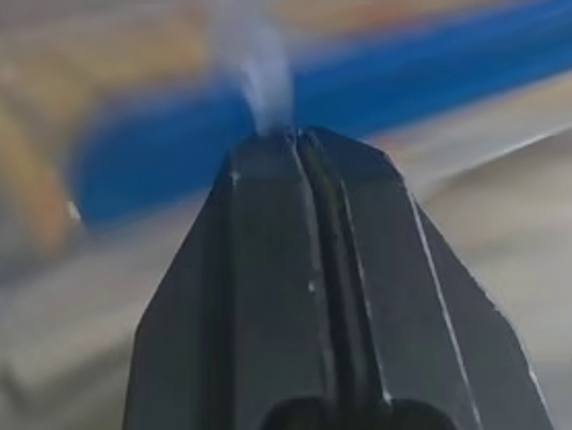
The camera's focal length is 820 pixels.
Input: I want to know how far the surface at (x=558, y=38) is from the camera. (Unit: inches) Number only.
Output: 5.0
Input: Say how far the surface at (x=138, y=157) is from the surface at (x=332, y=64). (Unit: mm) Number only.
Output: 28
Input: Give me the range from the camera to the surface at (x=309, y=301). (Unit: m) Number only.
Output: 0.066
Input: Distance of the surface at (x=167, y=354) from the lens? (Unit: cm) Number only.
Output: 6.5
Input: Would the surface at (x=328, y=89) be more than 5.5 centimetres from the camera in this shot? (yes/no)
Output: Yes.
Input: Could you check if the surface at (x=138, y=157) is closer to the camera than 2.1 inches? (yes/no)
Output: No.
